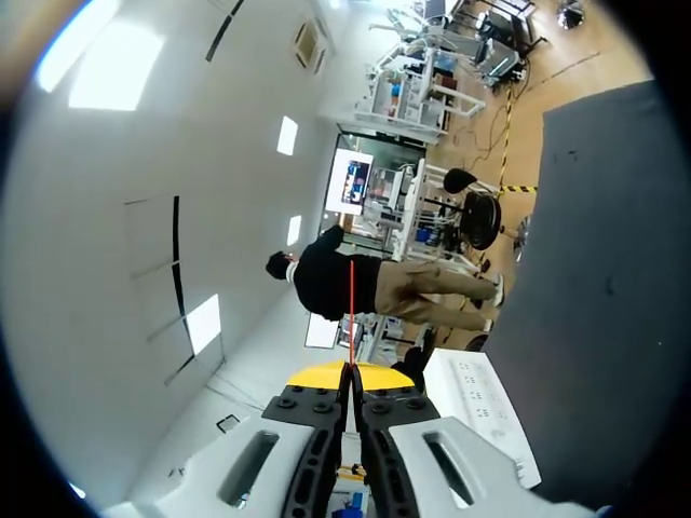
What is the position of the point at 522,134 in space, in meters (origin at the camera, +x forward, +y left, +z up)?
(1.194, -1.348, 1.028)

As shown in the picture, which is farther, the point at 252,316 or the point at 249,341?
the point at 252,316

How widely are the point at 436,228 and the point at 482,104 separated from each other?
5.824 ft

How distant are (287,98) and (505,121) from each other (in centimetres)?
287.7

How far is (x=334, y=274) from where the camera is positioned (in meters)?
1.370

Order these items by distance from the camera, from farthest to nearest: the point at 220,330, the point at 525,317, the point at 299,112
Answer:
1. the point at 299,112
2. the point at 220,330
3. the point at 525,317

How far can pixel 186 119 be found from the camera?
1190 millimetres

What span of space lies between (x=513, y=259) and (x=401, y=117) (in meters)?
3.469

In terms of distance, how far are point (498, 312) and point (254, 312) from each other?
12.242ft

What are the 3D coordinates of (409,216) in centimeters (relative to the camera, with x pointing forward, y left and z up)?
(174.9, -46.5, 38.3)

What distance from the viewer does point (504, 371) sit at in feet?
0.900

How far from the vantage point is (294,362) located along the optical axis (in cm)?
327.4

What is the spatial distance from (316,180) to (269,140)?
2.601 m

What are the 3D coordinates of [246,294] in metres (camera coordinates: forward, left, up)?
(3.330, 1.662, -0.472)

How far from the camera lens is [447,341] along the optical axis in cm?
208.1

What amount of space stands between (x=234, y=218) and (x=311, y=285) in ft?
5.819

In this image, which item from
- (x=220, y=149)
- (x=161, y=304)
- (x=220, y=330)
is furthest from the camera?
(x=220, y=330)

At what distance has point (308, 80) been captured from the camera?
2913 mm

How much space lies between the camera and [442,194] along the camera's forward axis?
338.2 centimetres

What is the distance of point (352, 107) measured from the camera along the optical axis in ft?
12.398

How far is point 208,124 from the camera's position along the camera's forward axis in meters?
1.480

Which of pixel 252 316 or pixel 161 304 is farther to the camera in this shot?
pixel 252 316
